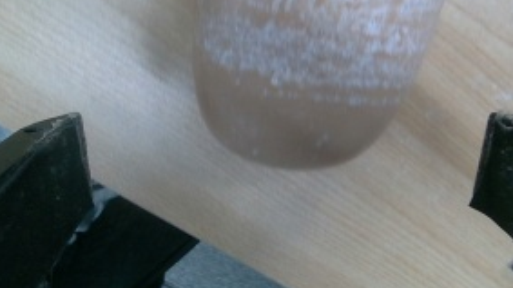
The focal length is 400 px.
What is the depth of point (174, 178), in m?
0.137
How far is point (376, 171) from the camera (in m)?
0.135
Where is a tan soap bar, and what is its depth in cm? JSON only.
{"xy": [321, 33], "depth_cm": 8.6}
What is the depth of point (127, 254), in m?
0.325
